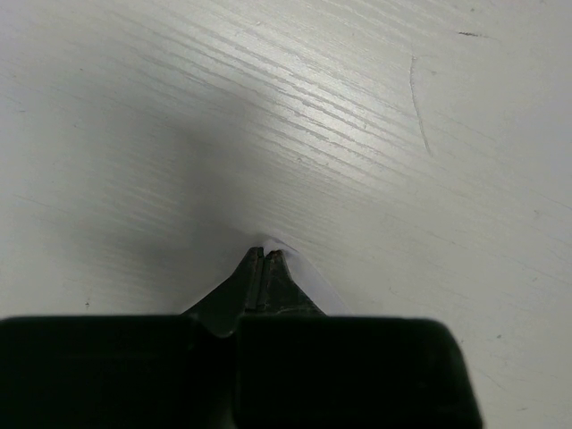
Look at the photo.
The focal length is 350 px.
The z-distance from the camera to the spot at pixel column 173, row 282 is 5.9 in.
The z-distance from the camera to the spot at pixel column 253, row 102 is 5.2 in.
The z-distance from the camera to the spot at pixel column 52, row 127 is 5.0 in.
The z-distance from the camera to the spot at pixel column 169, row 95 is 5.0 in.
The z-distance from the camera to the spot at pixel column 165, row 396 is 1.3 in.
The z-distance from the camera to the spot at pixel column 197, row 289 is 6.0 in.
